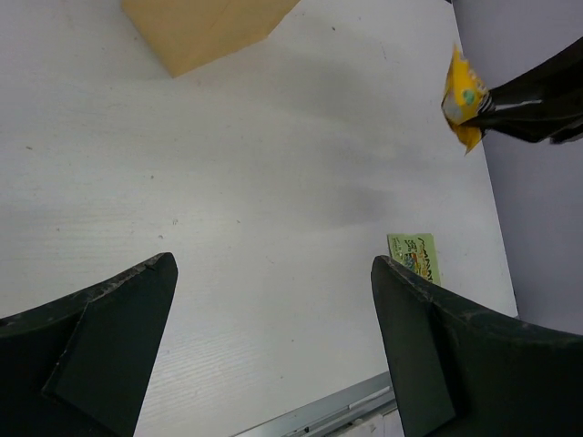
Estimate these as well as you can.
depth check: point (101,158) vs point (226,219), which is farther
Point (226,219).

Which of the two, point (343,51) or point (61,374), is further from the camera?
Point (343,51).

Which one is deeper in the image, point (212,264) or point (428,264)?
Point (428,264).

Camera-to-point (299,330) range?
About 39.0 cm.

